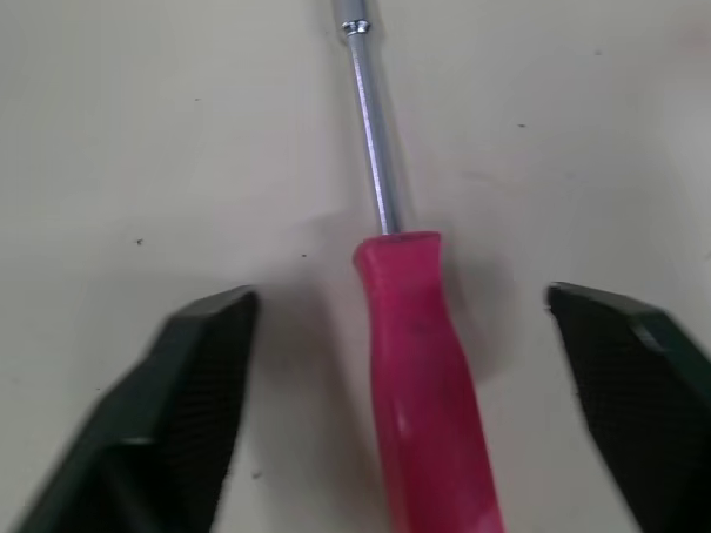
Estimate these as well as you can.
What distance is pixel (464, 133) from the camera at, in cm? about 11.2cm
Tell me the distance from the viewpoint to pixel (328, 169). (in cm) about 10.9cm
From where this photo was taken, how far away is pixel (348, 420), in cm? about 9.8cm
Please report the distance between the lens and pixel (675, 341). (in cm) about 6.7cm
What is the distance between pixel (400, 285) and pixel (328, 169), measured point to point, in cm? about 3.4cm
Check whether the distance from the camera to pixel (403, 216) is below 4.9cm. no
